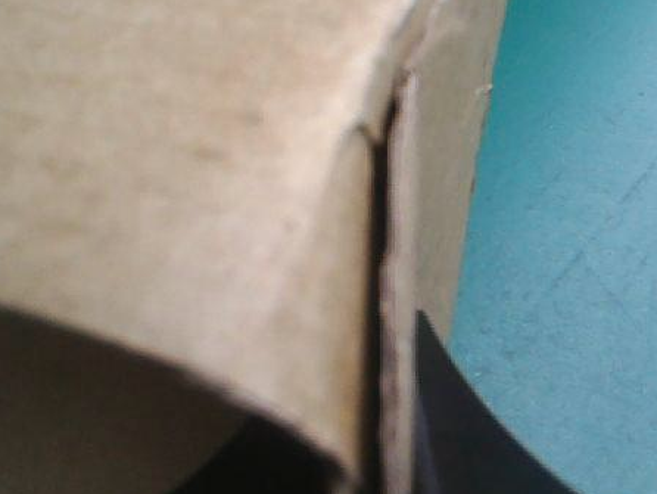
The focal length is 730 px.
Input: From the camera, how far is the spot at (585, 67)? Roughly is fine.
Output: Maybe 31 centimeters.
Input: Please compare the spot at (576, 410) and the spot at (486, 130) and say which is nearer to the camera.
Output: The spot at (576, 410), it seems.
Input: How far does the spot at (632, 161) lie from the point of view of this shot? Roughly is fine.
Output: 28 centimeters or so.
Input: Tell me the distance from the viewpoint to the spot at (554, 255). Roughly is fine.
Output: The spot at (554, 255) sits about 26 centimeters away.
